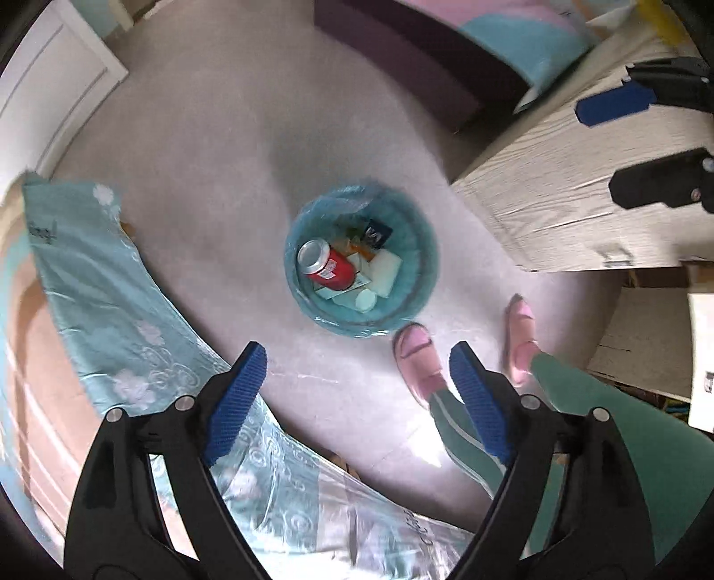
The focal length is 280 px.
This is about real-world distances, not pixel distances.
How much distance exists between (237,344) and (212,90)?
0.808 m

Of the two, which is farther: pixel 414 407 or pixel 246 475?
pixel 414 407

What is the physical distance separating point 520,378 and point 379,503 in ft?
1.701

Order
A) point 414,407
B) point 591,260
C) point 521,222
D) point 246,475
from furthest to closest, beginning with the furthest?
1. point 414,407
2. point 521,222
3. point 591,260
4. point 246,475

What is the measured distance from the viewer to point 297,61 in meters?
0.658

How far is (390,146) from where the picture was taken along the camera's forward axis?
694 millimetres

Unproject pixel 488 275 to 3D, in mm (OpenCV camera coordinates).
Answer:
(365, -37, 734)

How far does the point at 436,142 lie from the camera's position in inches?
27.92

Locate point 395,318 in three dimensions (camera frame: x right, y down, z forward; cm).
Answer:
(5.9, 5.2, 47.1)

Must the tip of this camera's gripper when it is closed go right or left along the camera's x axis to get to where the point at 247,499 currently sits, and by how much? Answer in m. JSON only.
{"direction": "left", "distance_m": 0.175}

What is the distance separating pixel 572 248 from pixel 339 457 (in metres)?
0.819

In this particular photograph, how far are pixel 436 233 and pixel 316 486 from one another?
2.235 feet

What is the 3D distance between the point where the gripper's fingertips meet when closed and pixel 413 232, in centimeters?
38.1

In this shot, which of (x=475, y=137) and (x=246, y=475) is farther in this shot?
(x=475, y=137)

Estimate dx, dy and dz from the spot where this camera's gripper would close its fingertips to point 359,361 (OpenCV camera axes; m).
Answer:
(-0.005, 0.154, 0.564)

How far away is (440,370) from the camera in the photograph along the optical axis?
0.666 m

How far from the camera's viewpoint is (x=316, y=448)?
685 mm

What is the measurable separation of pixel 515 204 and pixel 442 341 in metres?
0.404

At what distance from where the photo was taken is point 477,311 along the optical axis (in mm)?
731

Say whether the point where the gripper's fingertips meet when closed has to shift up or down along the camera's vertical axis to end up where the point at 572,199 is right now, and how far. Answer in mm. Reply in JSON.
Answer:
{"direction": "up", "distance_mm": 202}

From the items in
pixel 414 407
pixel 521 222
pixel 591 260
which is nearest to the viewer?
pixel 591 260

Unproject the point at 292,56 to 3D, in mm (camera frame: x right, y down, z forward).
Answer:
(-228, -770, 655)

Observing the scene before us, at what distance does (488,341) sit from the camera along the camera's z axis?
2.417 ft

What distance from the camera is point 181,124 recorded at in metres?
0.618

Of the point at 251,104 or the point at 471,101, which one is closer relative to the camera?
the point at 471,101

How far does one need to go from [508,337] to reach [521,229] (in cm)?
33.1

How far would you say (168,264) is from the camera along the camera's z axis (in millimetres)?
628
